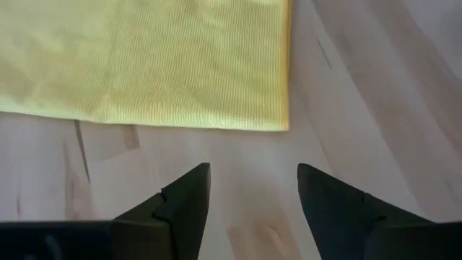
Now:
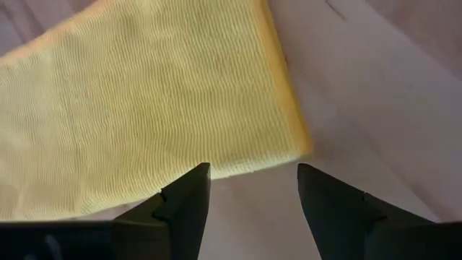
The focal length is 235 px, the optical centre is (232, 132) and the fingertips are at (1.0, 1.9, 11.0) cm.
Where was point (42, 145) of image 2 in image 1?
[75, 55]
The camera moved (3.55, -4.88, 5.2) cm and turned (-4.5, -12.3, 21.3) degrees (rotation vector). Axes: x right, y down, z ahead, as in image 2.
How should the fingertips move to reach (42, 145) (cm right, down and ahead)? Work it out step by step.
In image 1: (75, 55)
Lens distortion: small
Corrected for the turn = (75, 55) rotated by (4.5, 12.3, -21.3) degrees = (119, 93)
Disparity in x = 119 - 42 = 77 px
Pixels from centre = 119 - 232 = -113 px
Depth = (focal length * move right - pixels from centre * move ahead) / disparity = (235 * 3.55 - (-113) * 5.2) / 77 = (834.25 - (-587.6)) / 77 = 1421.85 / 77 = 18.5 cm
Right of the camera ~ -15.3 cm
Down from the camera ~ 1.1 cm
Offset = (right, down, depth) - fingertips = (-15.3, 1.1, 18.5) - (1.0, 1.9, 11.0) = (-16.3, -0.8, 7.5) cm
Between the fingers? no
